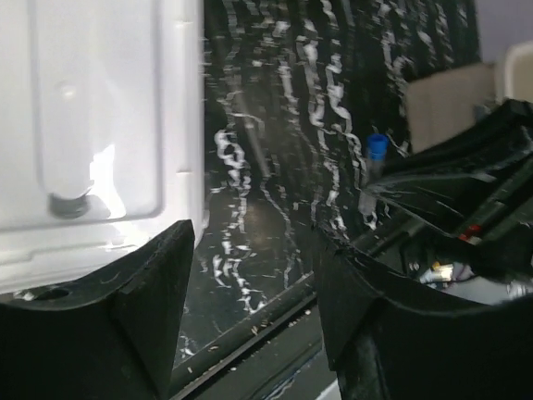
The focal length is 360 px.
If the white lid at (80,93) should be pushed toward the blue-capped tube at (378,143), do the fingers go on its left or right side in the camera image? left
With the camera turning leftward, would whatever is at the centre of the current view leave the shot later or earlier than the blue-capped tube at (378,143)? later
